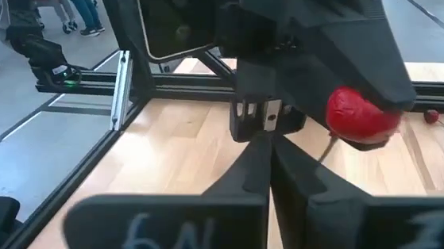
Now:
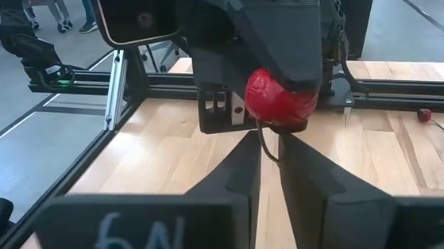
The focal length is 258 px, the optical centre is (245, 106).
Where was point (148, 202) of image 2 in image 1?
[179, 204]
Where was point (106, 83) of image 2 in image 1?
[112, 84]
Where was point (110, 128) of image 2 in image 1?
[115, 128]
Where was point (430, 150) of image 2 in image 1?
[437, 151]
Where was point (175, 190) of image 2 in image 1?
[182, 190]
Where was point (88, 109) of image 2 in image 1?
[93, 109]
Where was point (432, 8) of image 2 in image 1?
[438, 8]
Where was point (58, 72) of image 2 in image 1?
[64, 72]
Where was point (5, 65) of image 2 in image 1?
[12, 65]
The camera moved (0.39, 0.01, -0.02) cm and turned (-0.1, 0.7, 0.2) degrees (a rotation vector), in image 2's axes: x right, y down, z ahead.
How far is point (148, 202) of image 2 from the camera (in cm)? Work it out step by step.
In image 1: (179, 204)
Lens distortion: small
With the camera's turn undone = (179, 204) rotated by (0.1, -0.7, -0.2) degrees = (176, 204)
Shift in x = 176 − 148 = 28 px
Pixels from centre = 176 − 245 = -69 px
Depth = (focal length × move right − pixels from centre × move ahead) ÷ shift = (258 × 0.39 − (-69) × (-0.02)) ÷ 28 = (100.62 − 1.38) ÷ 28 = 99.24 ÷ 28 = 3.5 cm
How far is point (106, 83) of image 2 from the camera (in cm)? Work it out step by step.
In image 1: (112, 84)
Lens distortion: small
With the camera's turn undone = (112, 84) rotated by (0.1, -0.7, -0.2) degrees = (108, 84)
Shift in x = 108 − 106 = 2 px, too small to triangulate
Depth by eye ≈ 58.0 cm
